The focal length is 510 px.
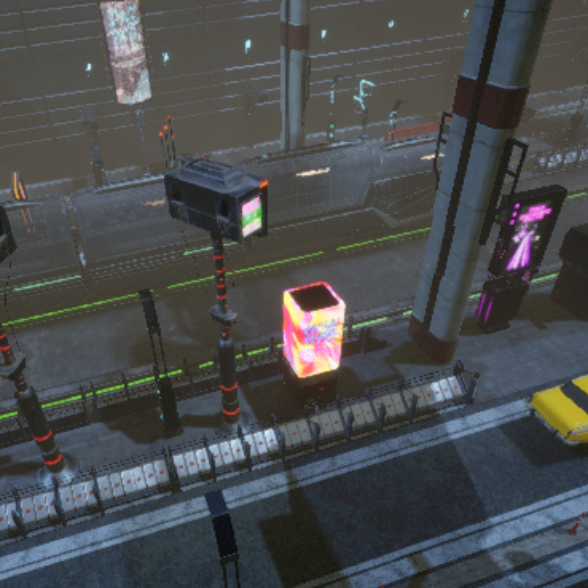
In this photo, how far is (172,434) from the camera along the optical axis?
17.5 meters

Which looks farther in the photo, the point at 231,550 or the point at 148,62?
the point at 148,62

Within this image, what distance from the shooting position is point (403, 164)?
1217 inches

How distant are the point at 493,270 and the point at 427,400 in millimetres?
5939

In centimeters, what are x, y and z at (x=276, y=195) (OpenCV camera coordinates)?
(-104, -484, 2577)

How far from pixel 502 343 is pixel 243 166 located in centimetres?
2341

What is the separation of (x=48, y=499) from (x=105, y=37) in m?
30.5

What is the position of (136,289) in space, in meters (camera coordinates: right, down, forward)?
(-8.15, -0.23, 25.23)

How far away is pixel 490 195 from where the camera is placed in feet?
56.4

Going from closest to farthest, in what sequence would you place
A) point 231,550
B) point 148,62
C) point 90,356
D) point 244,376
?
point 231,550, point 244,376, point 90,356, point 148,62

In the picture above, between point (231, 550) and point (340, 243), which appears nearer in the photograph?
point (231, 550)

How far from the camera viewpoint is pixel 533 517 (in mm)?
15915

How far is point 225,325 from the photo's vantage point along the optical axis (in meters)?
15.3

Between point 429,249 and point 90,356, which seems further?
point 90,356

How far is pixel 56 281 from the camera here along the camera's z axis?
22.9 meters

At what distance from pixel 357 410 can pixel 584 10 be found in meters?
47.1

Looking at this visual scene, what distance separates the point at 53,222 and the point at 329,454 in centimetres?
2400

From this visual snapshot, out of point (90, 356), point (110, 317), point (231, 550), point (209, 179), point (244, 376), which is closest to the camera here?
point (231, 550)

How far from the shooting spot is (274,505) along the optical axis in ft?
51.2

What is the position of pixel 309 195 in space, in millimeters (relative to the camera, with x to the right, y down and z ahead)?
(656, -5311, 28607)

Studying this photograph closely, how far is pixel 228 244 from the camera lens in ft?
84.8

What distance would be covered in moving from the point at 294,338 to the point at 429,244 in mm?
6918

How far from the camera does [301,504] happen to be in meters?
15.7
